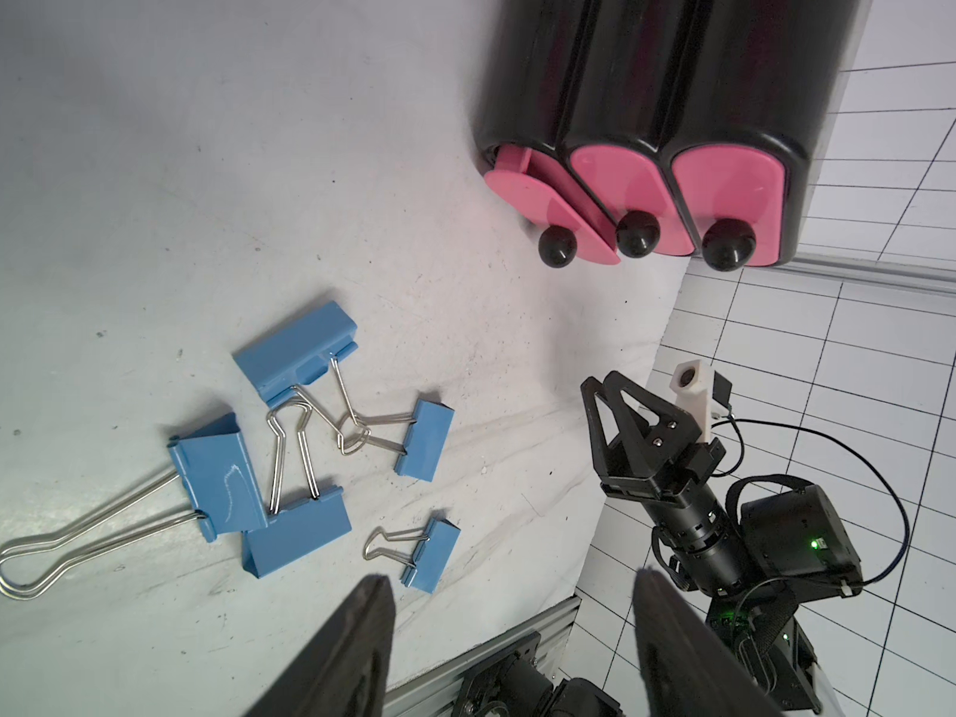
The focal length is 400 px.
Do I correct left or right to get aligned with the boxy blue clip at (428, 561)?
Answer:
left
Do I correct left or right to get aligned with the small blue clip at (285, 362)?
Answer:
left
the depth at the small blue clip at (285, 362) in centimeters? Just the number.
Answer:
18.8
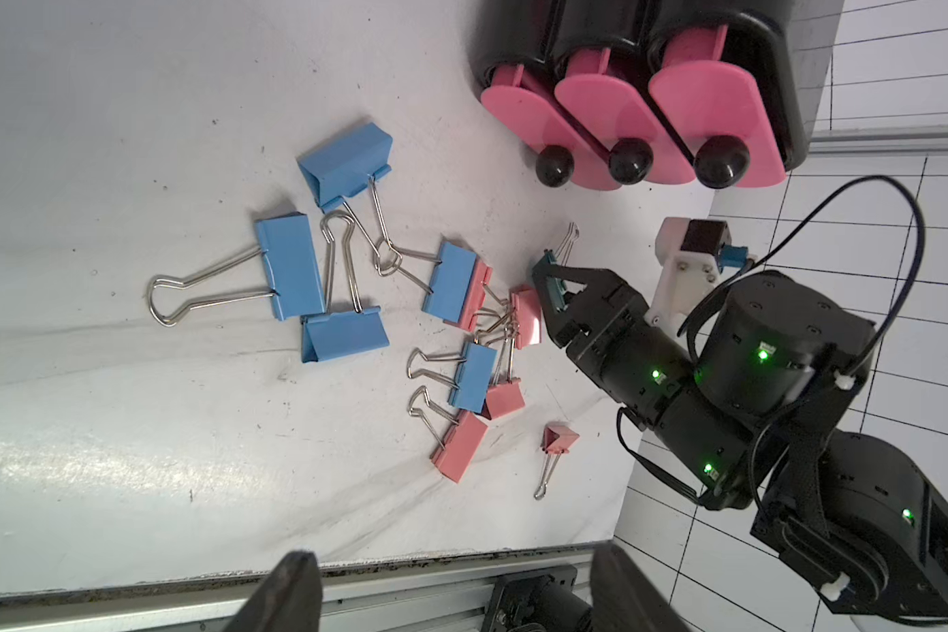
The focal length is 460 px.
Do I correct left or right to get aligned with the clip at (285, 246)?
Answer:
left
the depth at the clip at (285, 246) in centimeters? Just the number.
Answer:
23.8
